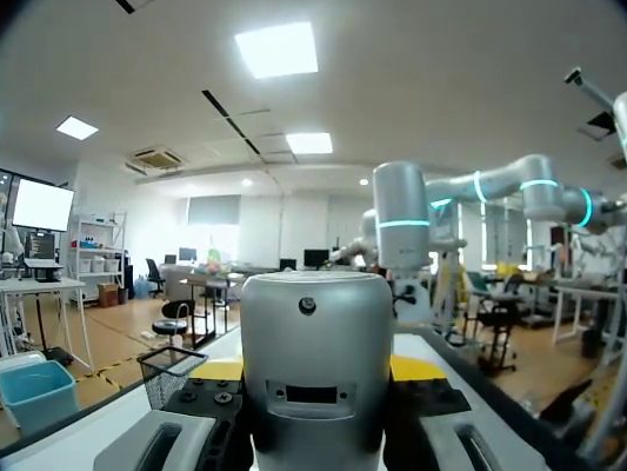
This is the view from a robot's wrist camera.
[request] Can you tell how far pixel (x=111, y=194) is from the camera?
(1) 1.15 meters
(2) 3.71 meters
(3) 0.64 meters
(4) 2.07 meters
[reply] 2
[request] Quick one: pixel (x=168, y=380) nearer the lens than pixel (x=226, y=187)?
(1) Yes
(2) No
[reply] 1
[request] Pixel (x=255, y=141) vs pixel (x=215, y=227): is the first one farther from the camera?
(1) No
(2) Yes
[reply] 1
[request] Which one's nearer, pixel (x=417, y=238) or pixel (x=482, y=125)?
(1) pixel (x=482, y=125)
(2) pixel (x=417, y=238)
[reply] 2
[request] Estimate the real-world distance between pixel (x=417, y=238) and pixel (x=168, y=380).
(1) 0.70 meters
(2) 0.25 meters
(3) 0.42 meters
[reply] 3
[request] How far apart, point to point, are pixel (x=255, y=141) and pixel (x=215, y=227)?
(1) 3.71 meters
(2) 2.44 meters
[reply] 2
